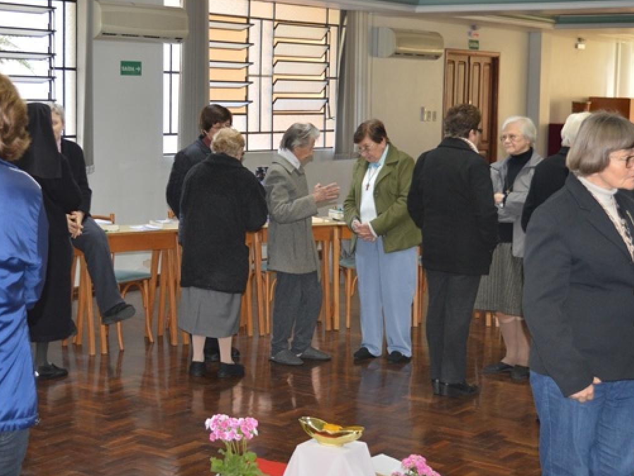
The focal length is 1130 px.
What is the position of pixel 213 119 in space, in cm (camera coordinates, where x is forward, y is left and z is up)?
(736, 67, 77)

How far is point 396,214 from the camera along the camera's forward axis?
7088 mm

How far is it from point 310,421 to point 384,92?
961 cm

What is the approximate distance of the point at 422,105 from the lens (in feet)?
47.0

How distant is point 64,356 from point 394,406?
2.41 m

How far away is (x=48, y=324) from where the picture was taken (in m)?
6.28

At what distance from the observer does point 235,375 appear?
6959 millimetres

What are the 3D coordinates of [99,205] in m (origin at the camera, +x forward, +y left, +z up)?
(10.47, 2.02, 0.30)

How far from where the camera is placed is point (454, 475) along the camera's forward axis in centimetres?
520

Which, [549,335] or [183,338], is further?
[183,338]

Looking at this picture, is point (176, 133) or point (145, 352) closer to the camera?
point (145, 352)

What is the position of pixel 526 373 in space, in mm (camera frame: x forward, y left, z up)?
(7074, -1299, -840)

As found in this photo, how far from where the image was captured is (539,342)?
3566 mm

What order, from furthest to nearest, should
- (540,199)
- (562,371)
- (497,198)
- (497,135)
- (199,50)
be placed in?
(497,135) → (199,50) → (497,198) → (540,199) → (562,371)

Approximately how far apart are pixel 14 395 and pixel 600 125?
6.59ft

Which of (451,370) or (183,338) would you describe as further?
(183,338)

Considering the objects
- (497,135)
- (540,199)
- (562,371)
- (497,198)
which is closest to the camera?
(562,371)

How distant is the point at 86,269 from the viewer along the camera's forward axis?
7.68m

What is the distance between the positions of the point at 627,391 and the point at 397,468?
5.30ft

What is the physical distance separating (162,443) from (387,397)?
1528 millimetres

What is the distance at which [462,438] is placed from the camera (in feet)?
19.0

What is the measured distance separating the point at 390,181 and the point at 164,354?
192 centimetres

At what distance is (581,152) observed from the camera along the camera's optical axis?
11.9 feet
